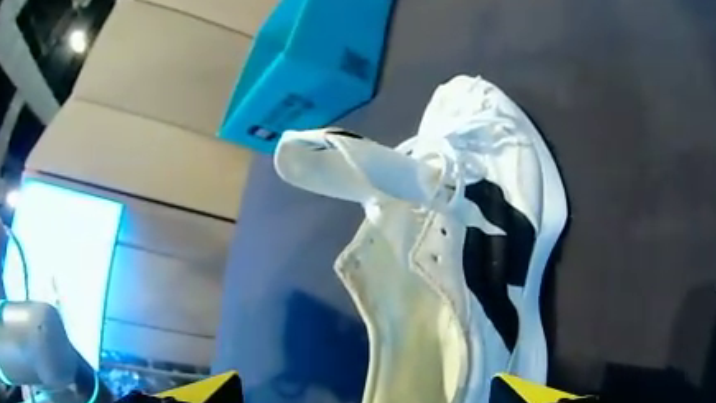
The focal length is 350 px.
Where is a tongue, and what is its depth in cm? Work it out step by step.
Location: (302, 153)
Opposite edges: (276, 146), (433, 191)
Span in the image = sqrt((433 - 276)**2 + (191 - 146)**2) = 163 px
Physical span ~ 8.3 cm
Distance = focal length * physical span / span in the image = 350 * 8.3 / 163 = 17.8 cm
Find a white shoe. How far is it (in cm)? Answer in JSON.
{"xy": [440, 268], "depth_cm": 15.8}
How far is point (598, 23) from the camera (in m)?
0.193
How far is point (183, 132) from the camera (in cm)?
195.5
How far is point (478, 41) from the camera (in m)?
0.305
